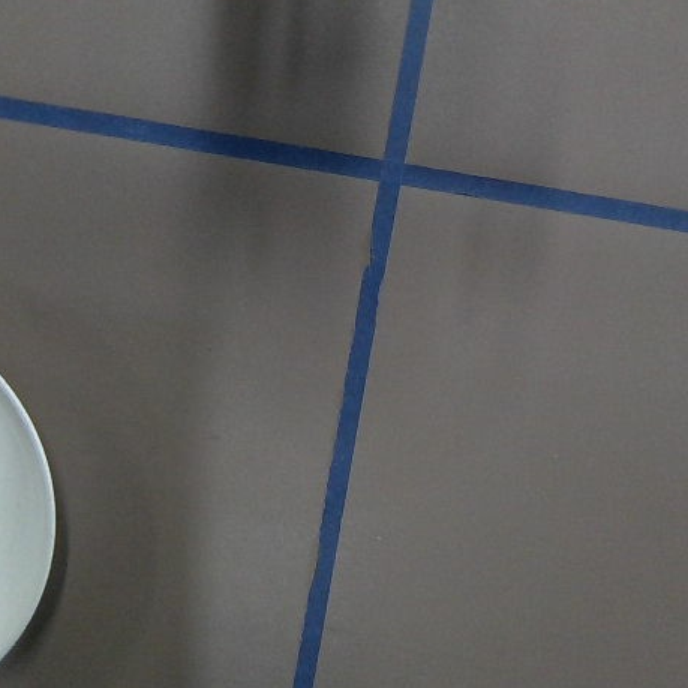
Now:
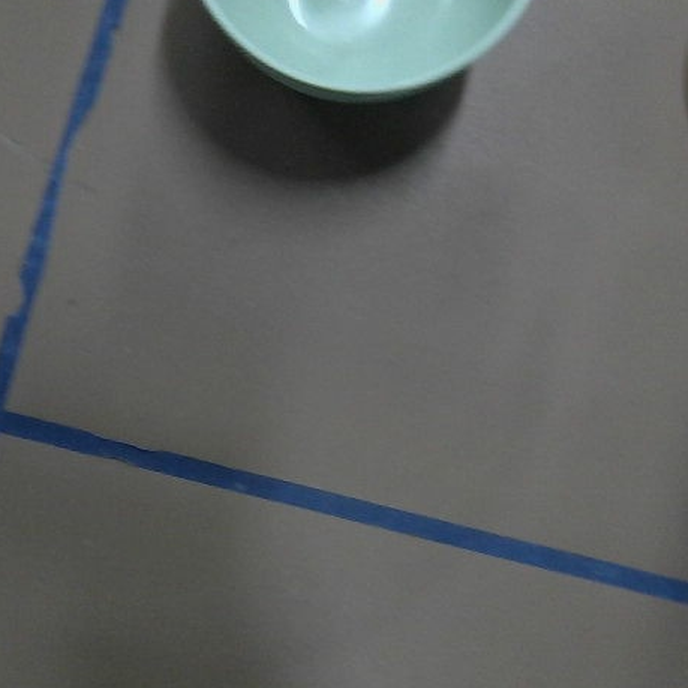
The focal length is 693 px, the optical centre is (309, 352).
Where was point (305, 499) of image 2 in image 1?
out of view
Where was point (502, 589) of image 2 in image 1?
[22, 156]
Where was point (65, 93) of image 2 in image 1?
out of view
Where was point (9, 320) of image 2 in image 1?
out of view
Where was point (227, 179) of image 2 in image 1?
out of view
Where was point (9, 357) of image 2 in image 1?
out of view
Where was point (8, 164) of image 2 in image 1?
out of view
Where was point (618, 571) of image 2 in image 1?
[131, 130]
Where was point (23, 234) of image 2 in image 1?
out of view
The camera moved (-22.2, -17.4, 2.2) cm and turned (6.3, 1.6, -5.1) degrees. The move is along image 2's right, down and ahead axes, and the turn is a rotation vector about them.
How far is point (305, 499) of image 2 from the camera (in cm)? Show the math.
Match in image 1: out of view, so can't triangulate
Estimated depth: about 30.3 cm
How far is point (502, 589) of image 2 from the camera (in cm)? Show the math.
Match in image 1: (22, 156)
Lens distortion: small
Without the rotation = (22, 156) rotated by (-6.3, -1.6, 5.1) degrees = (22, 209)
Parallax in x = 22 - 502 = -480 px
Pixels from centre = 22 - 309 = -287 px
Depth = (focal length * move right - pixels from centre * move ahead) / parallax = (693 * (-22.2) - (-287) * 2.2) / (-480) = (-15384.6 - (-631.4)) / (-480) = -14753.2 / (-480) = 30.7 cm
